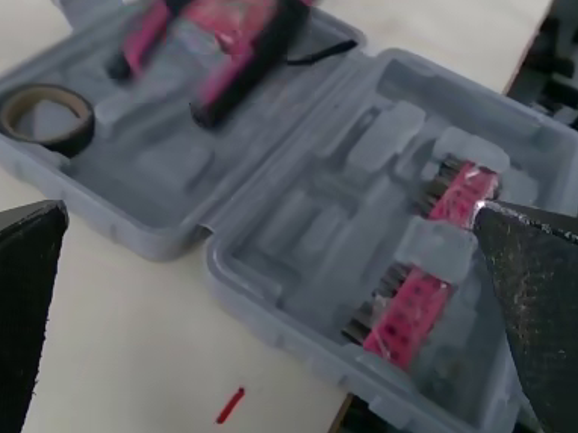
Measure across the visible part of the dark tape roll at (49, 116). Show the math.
Actual span ≈ 4.4 cm
Edge pixels: (4, 101), (93, 132)
Apparent span = √((93 − 4)² + (132 − 101)²) = 94 px
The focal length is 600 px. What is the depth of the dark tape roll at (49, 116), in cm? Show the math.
Depth = focal length × actual span ÷ apparent span = 600 × 4.4 ÷ 94 = 28.1 cm
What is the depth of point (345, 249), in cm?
25.1
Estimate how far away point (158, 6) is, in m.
0.270
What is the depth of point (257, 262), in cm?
23.6
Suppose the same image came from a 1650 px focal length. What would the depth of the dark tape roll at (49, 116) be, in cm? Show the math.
Depth = focal length × actual span ÷ apparent span = 1650 × 4.4 ÷ 94 = 77.2 cm
